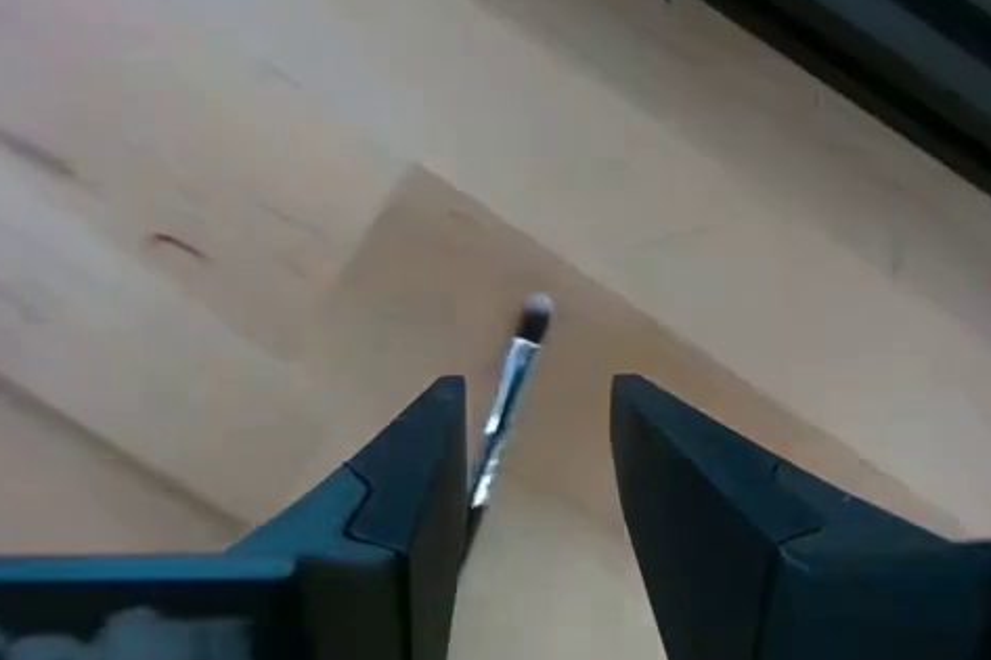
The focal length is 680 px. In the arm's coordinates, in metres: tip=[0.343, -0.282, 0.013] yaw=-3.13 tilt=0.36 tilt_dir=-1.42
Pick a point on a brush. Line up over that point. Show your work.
Brush: at (535, 317)
Spot straight below the gripper: (548, 394)
Offset right in the image ~ -0.002 m
Offset up in the image ~ 0.014 m
Image right, in the arm's axes = (cos(yaw), sin(yaw)) = (cos(-3.13), sin(-3.13)) = (-1.000, -0.012)
Image up, in the arm's axes = (-sin(yaw), cos(yaw)) = (0.012, -1.000)
Move = offset right * image right + offset up * image up = -0.002 * (-1.000, -0.012) + 0.014 * (0.012, -1.000) = (0.002, -0.014) m
Target = tip + move = (0.343, -0.282) + (0.002, -0.014) = (0.345, -0.296) m
Length of the move = sqrt(0.002**2 + (-0.014)**2) = 0.014 m
Lined up to begin with (within 0.02 m)? 0.014 < 0.02, so yes
